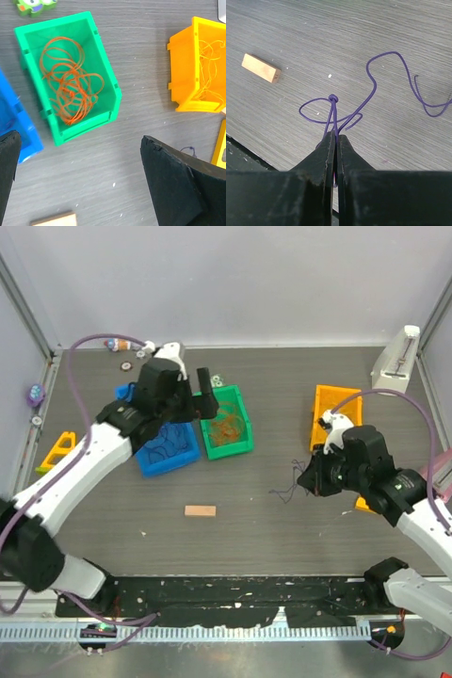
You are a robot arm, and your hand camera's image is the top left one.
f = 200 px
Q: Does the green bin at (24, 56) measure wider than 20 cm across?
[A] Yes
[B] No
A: B
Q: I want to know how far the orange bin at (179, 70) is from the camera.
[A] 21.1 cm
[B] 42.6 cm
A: B
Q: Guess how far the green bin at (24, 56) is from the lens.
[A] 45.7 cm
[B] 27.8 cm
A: B
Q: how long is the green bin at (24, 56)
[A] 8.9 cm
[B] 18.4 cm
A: B
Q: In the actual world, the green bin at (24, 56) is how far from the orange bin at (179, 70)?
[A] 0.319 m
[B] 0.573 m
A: A
